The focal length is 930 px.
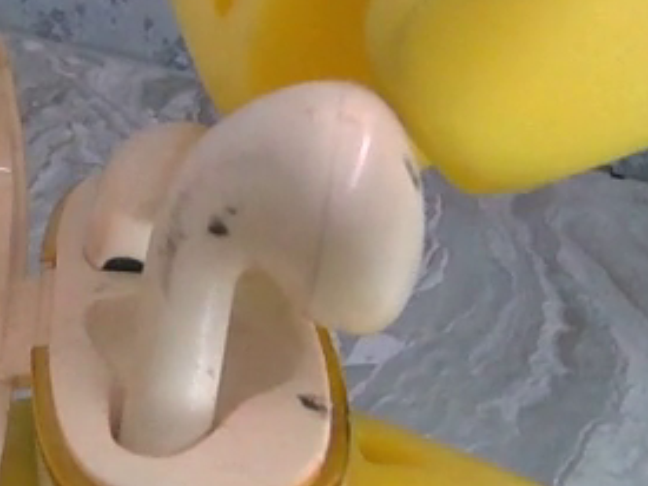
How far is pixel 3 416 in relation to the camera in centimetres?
7.0

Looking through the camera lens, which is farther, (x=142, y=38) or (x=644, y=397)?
(x=142, y=38)

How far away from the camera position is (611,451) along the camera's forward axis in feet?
1.567

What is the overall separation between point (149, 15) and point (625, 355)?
42.9 centimetres

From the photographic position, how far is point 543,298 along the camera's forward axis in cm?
55.9

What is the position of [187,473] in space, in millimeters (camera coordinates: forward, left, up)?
(65, 9, -16)

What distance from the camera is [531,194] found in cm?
64.6

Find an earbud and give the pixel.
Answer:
[312,213]

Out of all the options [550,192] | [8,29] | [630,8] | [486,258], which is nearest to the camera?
[630,8]

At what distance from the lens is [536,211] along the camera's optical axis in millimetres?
630

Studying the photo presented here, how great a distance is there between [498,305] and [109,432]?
49.1 centimetres

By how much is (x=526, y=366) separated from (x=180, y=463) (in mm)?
462

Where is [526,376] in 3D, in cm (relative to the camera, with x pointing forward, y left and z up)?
(50.5, -10.0, -6.5)

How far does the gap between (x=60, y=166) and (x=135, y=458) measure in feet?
1.719

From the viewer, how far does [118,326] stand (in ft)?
0.233

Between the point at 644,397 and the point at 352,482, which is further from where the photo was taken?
the point at 644,397

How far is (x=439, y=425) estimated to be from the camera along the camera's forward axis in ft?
1.530

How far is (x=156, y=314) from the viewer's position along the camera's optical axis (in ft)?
0.215
